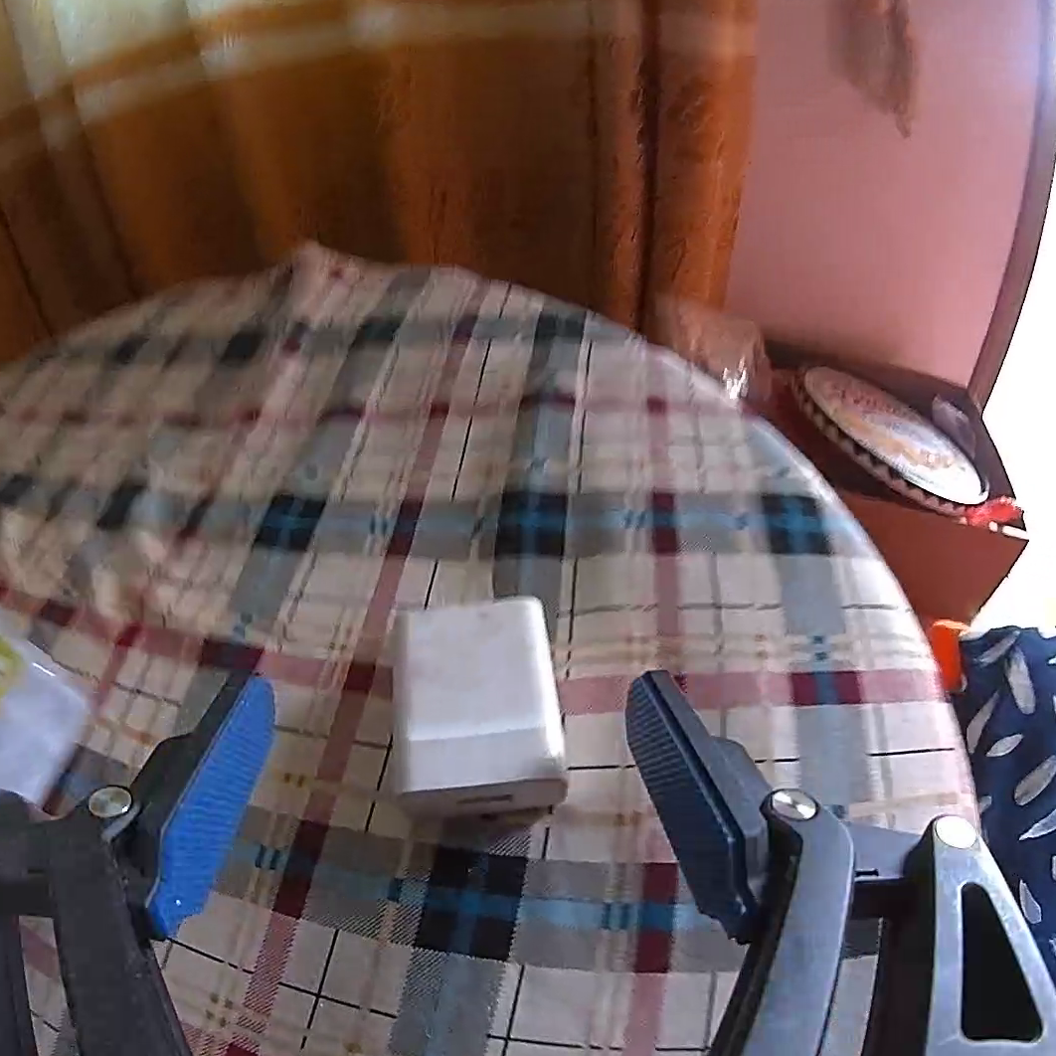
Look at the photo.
Seen from the camera, the patterned plate lies at a depth of 19.8 in.
The physical width of the white power adapter comes out to 1.4 in.
Relative to the camera, the white power adapter sits at a depth of 5.0 in.
The segment joining the white power adapter seen at (x=476, y=715) and the patterned plate seen at (x=889, y=441) has a length of 23.4 in.
